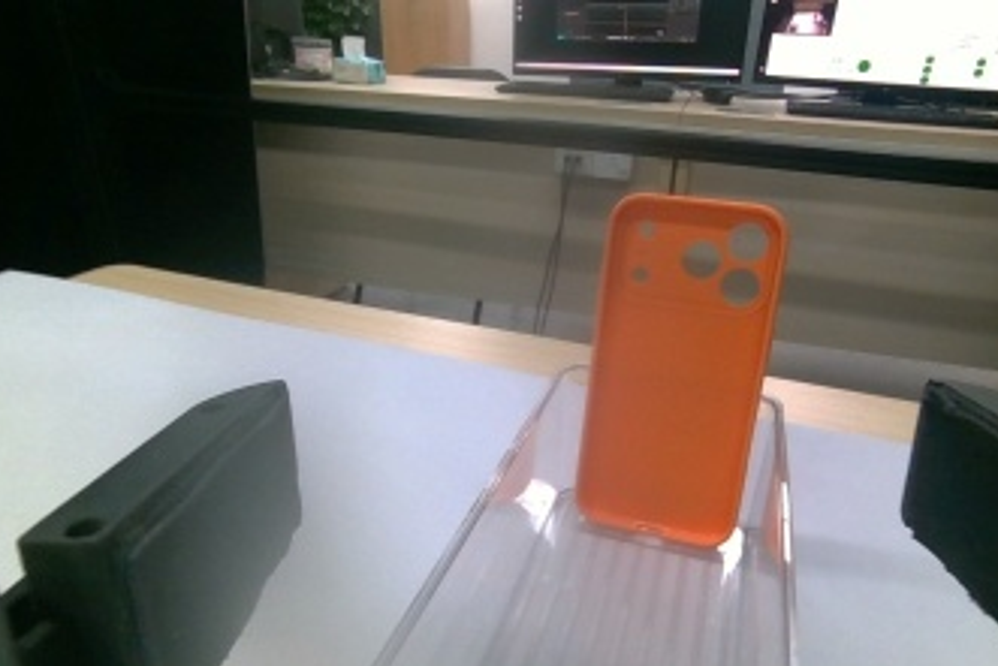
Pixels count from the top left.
How broad is the orange phone case? Measure in centimetres.
7 cm
What's the 3D distance the orange phone case near (694, 248) to the tray near (577, 625)? Measure in centimetres.
16 cm
Can you estimate how long the orange phone case is? Measure in centimetres.
15 cm
